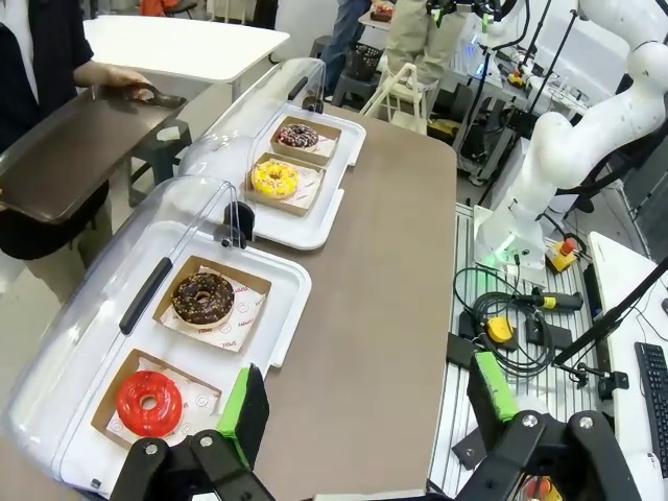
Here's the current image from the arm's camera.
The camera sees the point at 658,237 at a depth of 2.202 meters.
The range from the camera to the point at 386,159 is 0.904 meters.
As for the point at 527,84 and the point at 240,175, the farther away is the point at 527,84.
